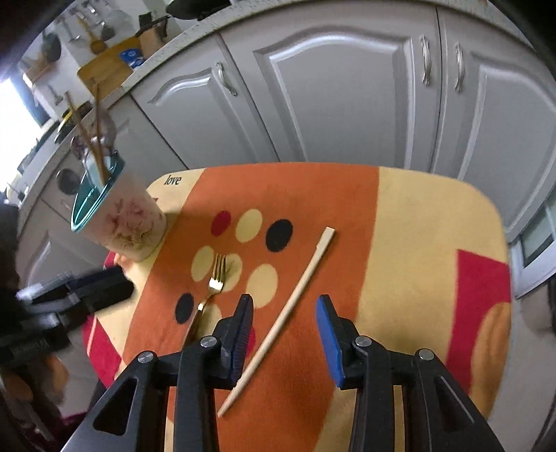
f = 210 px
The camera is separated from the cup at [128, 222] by 219 millimeters.
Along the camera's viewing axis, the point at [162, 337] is 199 millimeters out.
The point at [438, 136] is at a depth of 341 millimeters.
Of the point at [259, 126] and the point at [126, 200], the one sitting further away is the point at [259, 126].
